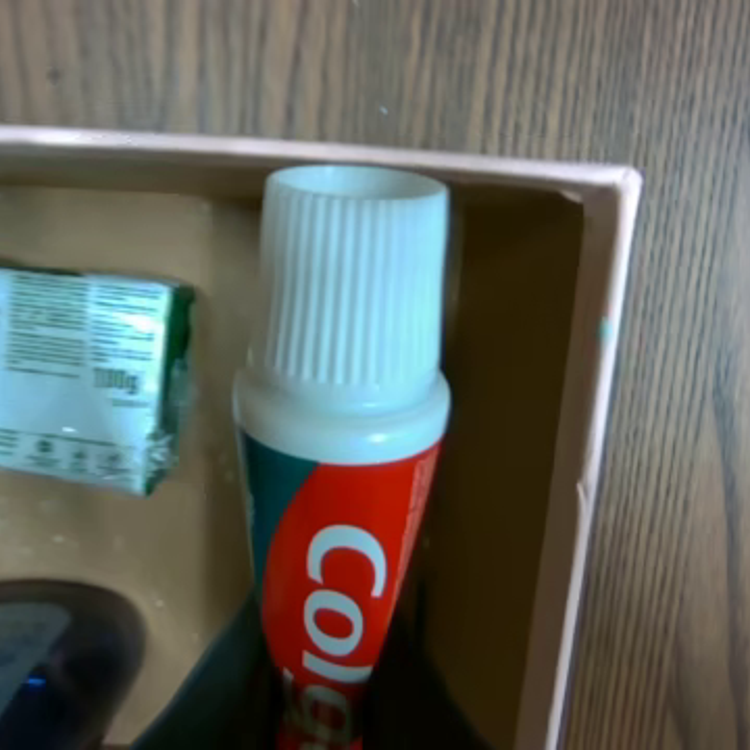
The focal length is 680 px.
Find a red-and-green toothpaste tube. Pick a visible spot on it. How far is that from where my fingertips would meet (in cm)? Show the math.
Where the fingertips would meet: pixel (311, 617), depth ≈ 9.5 cm
Red-and-green toothpaste tube: pixel (342, 396), depth ≈ 6.1 cm
Ahead = object depth - fingertip depth = 6.1 - 9.5 = -3.4 cm
Right of the fingertips ≈ 0.3 cm
Down from the fingertips ≈ -3.2 cm
Straight-line distance = √(ahead² + right² + down²) = √((-3.4)² + 0.3² + (-3.2)²) = 4.7 cm
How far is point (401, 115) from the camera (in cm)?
18.1
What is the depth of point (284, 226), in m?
0.06
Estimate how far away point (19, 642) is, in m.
0.18
